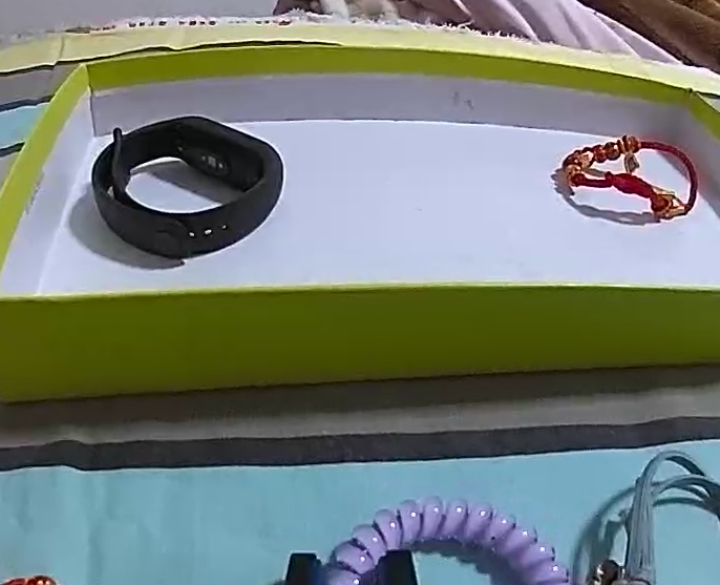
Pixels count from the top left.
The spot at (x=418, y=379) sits 16.1 centimeters from the camera.
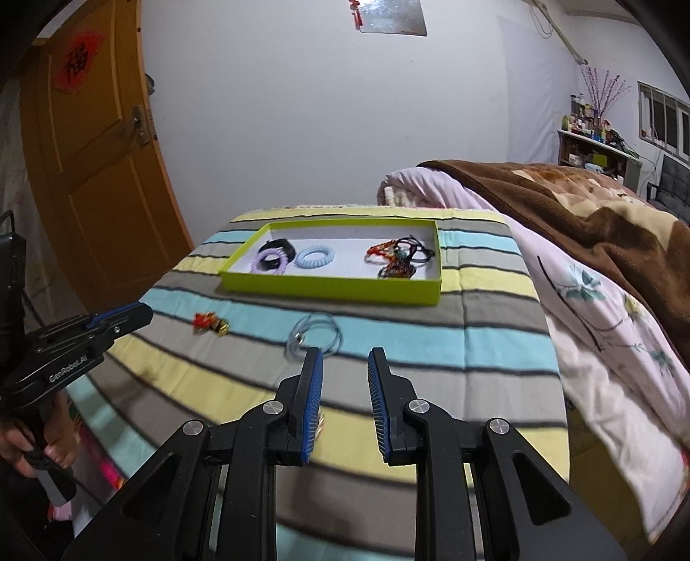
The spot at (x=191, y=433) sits 6.1 centimeters from the camera.
